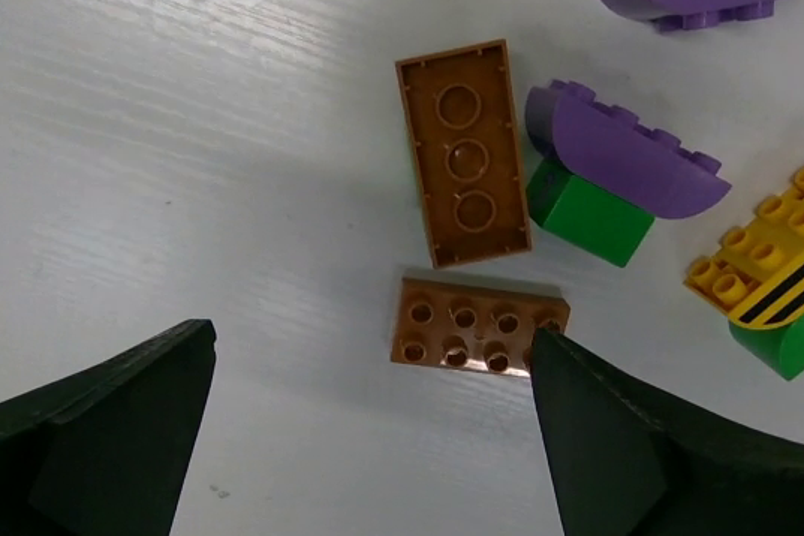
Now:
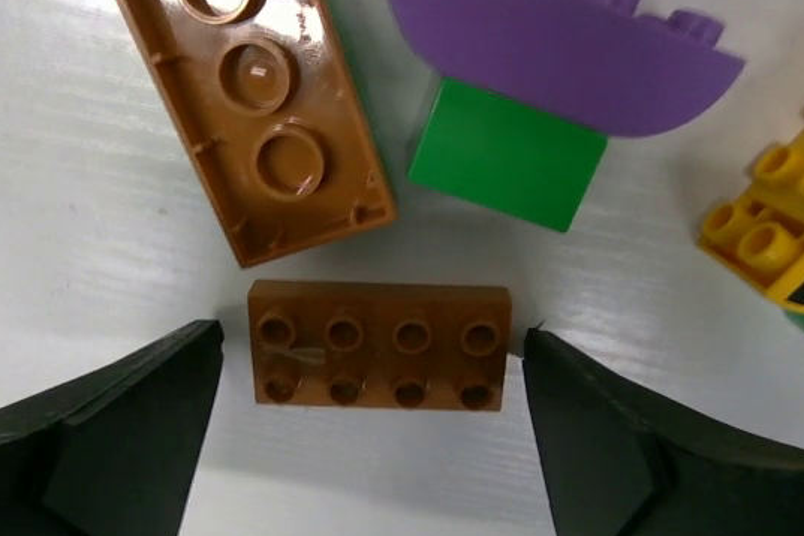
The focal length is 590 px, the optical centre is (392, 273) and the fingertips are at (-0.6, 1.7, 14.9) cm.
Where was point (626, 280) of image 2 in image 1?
[639, 301]
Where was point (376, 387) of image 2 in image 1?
[478, 356]
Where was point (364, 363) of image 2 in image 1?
[473, 339]
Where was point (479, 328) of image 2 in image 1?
[550, 323]
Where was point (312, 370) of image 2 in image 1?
[438, 341]
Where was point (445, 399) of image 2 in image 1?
[518, 368]
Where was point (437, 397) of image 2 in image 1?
[513, 366]
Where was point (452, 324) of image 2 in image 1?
[534, 319]
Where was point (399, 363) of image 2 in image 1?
[496, 341]
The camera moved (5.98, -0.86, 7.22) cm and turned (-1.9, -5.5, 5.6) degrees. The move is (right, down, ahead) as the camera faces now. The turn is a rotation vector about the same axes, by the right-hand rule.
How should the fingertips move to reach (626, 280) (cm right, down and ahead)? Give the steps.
In image 1: (639, 301)
Lens distortion: small
Without the rotation = (639, 301) rotated by (1.9, 5.5, -5.6) degrees = (709, 254)
Shift in x = 709 - 626 = 83 px
Pixels from centre = 709 - 392 = 317 px
Depth = (focal length * move right - pixels from centre * move ahead) / shift = (590 * 5.98 - 317 * 7.22) / 83 = (3528.2 - 2288.74) / 83 = 1239.46 / 83 = 14.9 cm
Right of the camera = (x - centre x) * depth / focal length = (626 - 392) * 14.9 / 590 = 5.9 cm
Down from the camera = (y - centre y) * depth / focal length = (280 - 273) * 14.9 / 590 = 0.2 cm
From the fingertips = (right, down, depth) - fingertips = (5.9, 0.2, 14.9) - (-0.6, 1.7, 14.9) = (6.5, -1.5, 0.0) cm
Between the fingers? no
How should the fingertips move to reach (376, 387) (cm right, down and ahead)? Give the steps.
In image 1: (478, 356)
Lens distortion: small
Without the rotation = (478, 356) rotated by (1.9, 5.5, -5.6) degrees = (543, 326)
Shift in x = 543 - 376 = 167 px
Pixels from centre = 543 - 392 = 151 px
Depth = (focal length * move right - pixels from centre * move ahead) / shift = (590 * 5.98 - 151 * 7.22) / 167 = (3528.2 - 1090.22) / 167 = 2437.98 / 167 = 14.6 cm
Right of the camera = (x - centre x) * depth / focal length = (376 - 392) * 14.6 / 590 = -0.4 cm
Down from the camera = (y - centre y) * depth / focal length = (387 - 273) * 14.6 / 590 = 2.8 cm
From the fingertips = (right, down, depth) - fingertips = (-0.4, 2.8, 14.6) - (-0.6, 1.7, 14.9) = (0.2, 1.1, -0.3) cm
Between the fingers? yes
